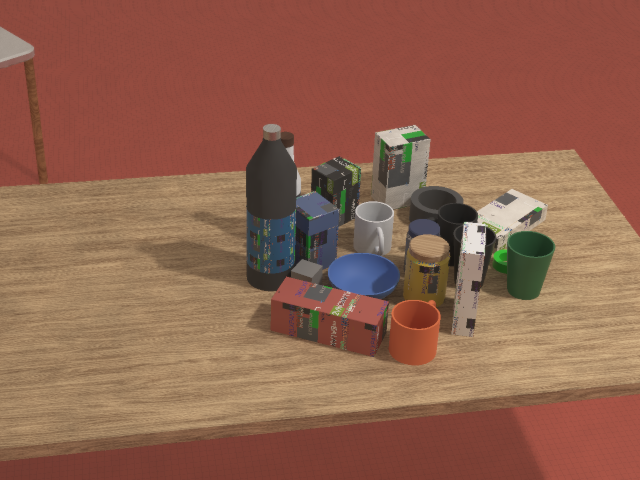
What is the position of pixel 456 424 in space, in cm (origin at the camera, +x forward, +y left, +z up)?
(268.4, -33.0, -44.5)

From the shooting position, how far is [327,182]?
2.138 metres

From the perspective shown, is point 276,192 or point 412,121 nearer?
point 276,192

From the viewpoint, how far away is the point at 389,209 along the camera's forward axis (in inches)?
83.45

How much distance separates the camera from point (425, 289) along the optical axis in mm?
1955

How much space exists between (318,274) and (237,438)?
0.760 m

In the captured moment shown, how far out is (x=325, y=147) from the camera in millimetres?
3789

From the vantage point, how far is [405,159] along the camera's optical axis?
7.216ft

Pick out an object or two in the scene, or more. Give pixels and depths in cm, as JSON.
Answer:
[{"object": "bottle", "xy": [270, 212], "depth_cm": 192.1}]

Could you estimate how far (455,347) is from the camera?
190.1cm

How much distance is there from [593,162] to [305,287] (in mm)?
2107

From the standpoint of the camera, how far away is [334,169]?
215.6cm

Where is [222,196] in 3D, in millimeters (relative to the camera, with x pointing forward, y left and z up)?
(2279, 200, 89)

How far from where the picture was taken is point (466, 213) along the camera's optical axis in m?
2.109

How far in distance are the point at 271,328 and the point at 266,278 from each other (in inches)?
4.63

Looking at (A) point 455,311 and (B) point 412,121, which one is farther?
(B) point 412,121

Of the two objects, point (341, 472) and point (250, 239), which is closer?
point (250, 239)

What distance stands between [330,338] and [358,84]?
2437 millimetres
